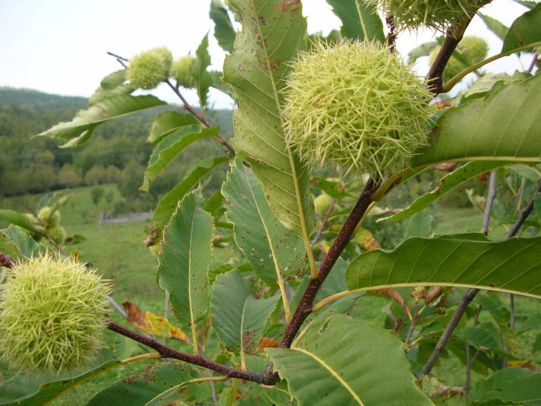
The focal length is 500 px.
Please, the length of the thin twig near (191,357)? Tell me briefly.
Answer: That's around 85 millimetres.
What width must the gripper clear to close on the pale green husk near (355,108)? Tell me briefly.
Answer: Looks like 55 millimetres.
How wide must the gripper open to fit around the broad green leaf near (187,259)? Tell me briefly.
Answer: roughly 32 millimetres
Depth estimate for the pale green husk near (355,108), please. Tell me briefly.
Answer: The camera is 182 millimetres from the pale green husk near (355,108).
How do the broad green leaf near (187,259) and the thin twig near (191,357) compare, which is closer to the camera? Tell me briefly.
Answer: The thin twig.
